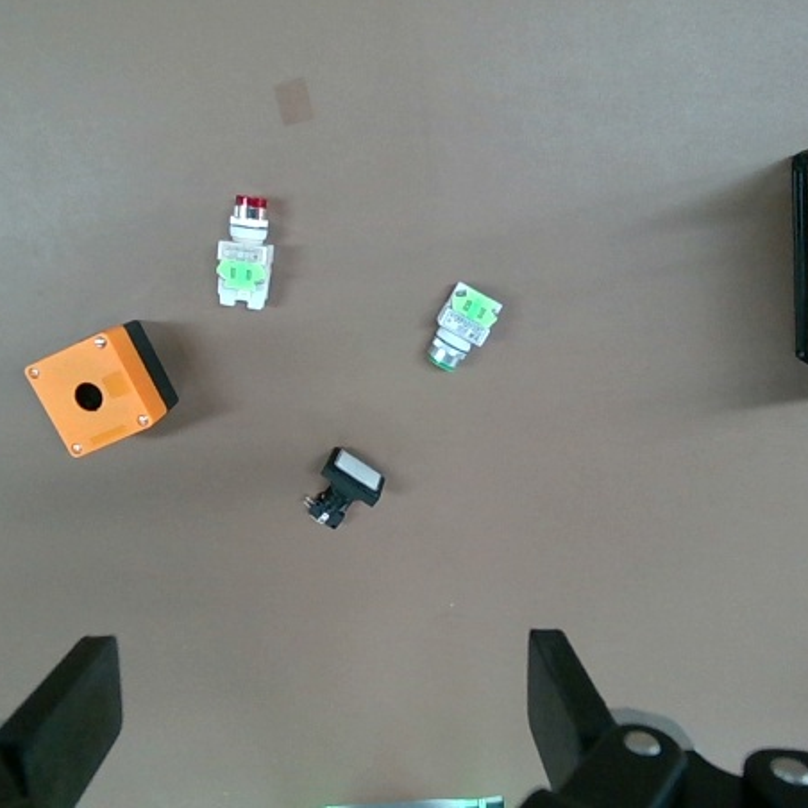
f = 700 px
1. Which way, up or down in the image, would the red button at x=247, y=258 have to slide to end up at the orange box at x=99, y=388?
Down.
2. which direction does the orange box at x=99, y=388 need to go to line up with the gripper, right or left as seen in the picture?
Right.
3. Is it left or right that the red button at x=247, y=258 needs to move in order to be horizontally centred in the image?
Right.
